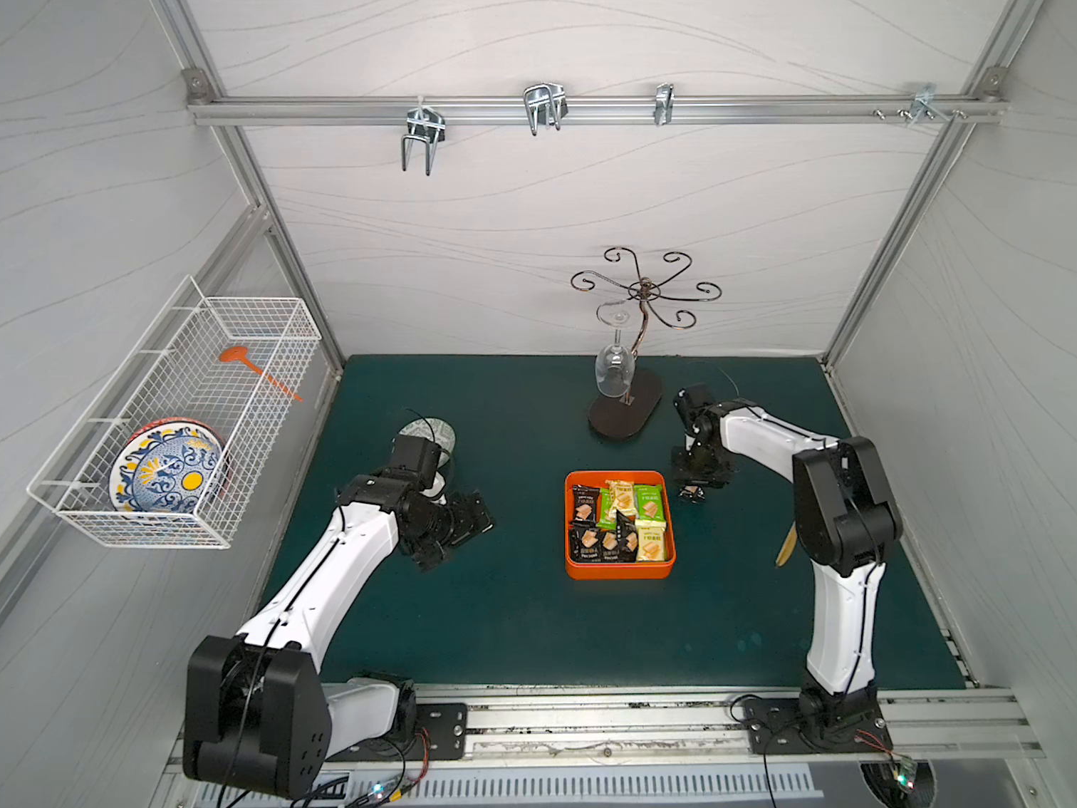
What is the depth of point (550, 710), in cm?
77.4
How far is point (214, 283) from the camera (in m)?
0.795
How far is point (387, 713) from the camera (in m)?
0.624
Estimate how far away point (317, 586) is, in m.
0.480
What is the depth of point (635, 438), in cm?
109.8
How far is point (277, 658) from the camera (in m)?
0.419
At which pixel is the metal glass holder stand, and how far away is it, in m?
(647, 387), 1.112 m
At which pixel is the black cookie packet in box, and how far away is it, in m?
(585, 541), 0.907 m
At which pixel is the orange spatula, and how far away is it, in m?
(237, 354), 0.792 m
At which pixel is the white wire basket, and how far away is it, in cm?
(200, 410), 73.4 cm
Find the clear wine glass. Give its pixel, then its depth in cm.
(612, 370), 94.7 cm
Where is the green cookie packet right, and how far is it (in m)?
(648, 499), 0.967 m
